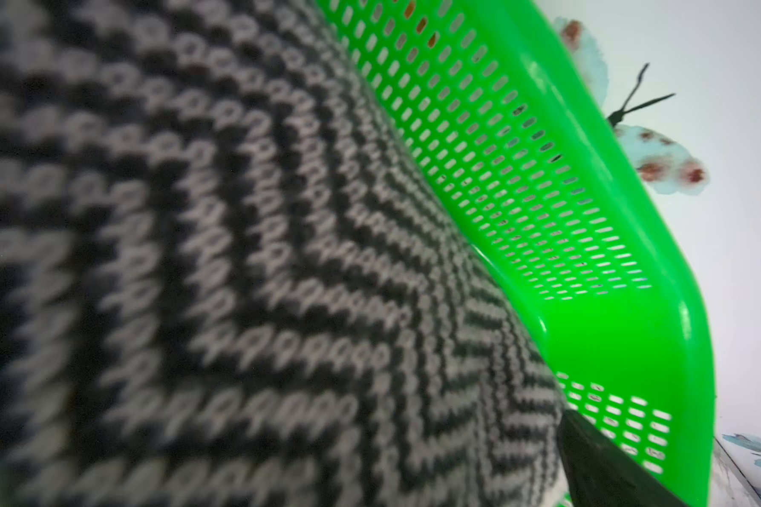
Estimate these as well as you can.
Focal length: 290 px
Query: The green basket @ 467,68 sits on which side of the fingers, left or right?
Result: Right
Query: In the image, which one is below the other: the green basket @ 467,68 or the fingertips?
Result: The fingertips
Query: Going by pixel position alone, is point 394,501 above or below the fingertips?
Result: Below
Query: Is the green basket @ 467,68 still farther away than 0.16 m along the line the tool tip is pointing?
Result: No
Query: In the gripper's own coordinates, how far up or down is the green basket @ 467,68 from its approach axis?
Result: 0.100 m up
